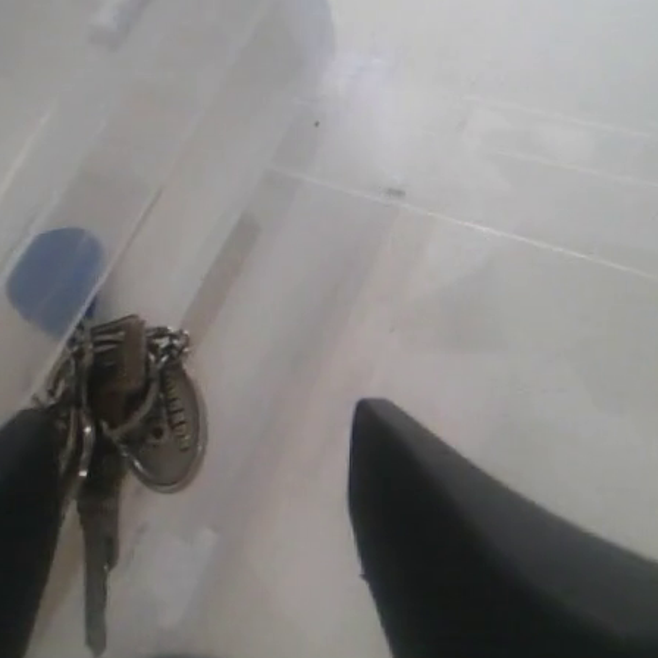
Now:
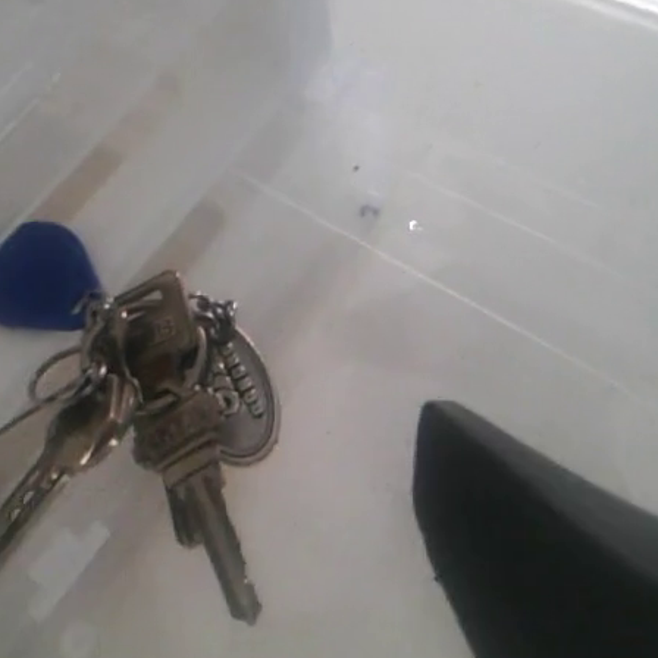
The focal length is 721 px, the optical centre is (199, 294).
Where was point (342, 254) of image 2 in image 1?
[387, 235]
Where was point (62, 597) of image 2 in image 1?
[185, 601]
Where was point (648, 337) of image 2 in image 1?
out of view
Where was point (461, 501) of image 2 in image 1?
on the gripper
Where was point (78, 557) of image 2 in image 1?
[193, 562]
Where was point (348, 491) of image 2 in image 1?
hidden
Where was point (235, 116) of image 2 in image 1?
[257, 124]
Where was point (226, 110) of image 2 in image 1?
[248, 120]
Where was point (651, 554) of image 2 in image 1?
on the gripper
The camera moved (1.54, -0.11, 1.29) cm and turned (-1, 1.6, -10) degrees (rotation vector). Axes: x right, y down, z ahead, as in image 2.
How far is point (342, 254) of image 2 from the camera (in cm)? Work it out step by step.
Match in image 1: (387, 235)
Lens distortion: small
With the camera's turn undone = (387, 235) rotated by (1, -1.6, 10) degrees = (374, 254)
Parallax in x = 374 - 342 = 32 px
Pixels from centre = 374 - 199 = 175 px
Depth = (focal length × move right - pixels from centre × move ahead) / parallax = (721 × 1.54 - 175 × 1.29) / 32 = (1110.34 - 225.75) / 32 = 884.59 / 32 = 27.6 cm
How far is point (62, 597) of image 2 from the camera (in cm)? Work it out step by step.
Match in image 1: (185, 601)
Lens distortion: small
With the camera's turn undone = (185, 601) rotated by (1, -1.6, 10) degrees = (113, 578)
Parallax in x = 113 - 62 = 51 px
Pixels from centre = 113 - 199 = -86 px
Depth = (focal length × move right - pixels from centre × move ahead) / parallax = (721 × 1.54 - (-86) × 1.29) / 51 = (1110.34 - (-110.94)) / 51 = 1221.28 / 51 = 23.9 cm
